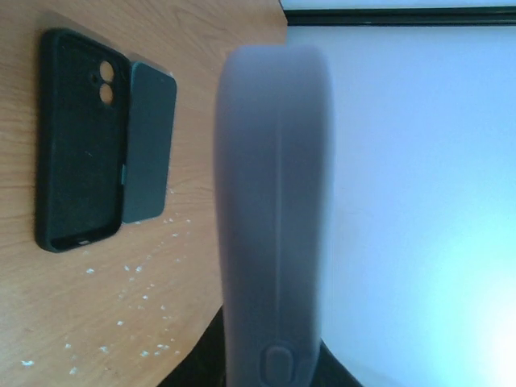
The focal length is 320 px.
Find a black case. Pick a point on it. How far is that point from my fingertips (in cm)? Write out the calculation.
Where the fingertips would meet: at (259, 309), depth ≈ 9.5 cm
Black case: at (81, 157), depth ≈ 23.4 cm
Forward = object depth - fingertip depth = 23.4 - 9.5 = 13.9 cm
Right of the fingertips ≈ -13.1 cm
Down from the fingertips ≈ -6.2 cm
Distance = √(forward² + right² + down²) = √(13.9² + (-13.1)² + (-6.2)²) = 20.1 cm
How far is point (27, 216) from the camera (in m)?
0.204
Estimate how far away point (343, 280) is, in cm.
84.3
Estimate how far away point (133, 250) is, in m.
0.317
